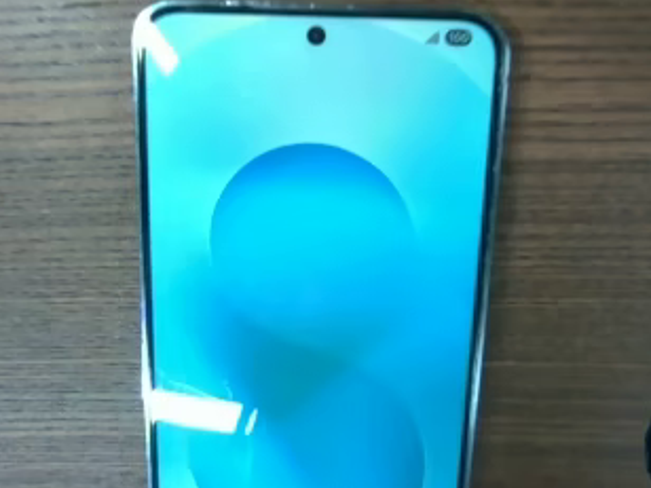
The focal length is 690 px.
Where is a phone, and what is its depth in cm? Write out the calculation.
Location: (324, 108)
Edge pixels: (142, 276), (487, 276)
Apparent size = 487 − 142 = 345 px
Actual size ≈ 7.5 cm
Depth = focal length × actual size ÷ apparent size = 690 × 7.5 ÷ 345 = 15.0 cm
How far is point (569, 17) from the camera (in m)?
0.13
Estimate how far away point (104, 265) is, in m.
0.15
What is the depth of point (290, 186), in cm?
14.5
